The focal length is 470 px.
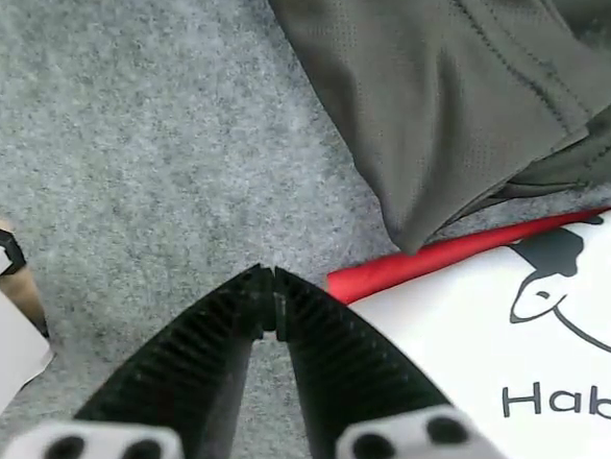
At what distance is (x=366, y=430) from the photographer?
0.078 m

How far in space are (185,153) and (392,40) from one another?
9.0 cm

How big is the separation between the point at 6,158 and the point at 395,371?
17.9 centimetres

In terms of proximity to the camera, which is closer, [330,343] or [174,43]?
[330,343]

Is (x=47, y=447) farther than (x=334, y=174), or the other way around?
(x=334, y=174)

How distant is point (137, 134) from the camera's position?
18.5cm

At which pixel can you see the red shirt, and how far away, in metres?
[412,265], 0.199 metres

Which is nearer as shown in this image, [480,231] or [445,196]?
[445,196]

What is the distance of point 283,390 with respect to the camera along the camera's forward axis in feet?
0.819

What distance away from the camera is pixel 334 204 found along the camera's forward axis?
0.644 ft

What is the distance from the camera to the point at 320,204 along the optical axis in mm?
197

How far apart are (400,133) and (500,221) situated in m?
0.068

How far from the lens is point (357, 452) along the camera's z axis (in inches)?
2.97

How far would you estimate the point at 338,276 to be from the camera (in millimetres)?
205

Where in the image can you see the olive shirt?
(432, 96)

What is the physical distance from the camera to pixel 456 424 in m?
0.080

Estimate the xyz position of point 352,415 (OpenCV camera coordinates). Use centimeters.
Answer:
(0.9, 3.4, 8.7)

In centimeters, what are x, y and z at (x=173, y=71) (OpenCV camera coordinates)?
(-4.8, -5.8, 17.2)

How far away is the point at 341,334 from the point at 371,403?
2.0 cm
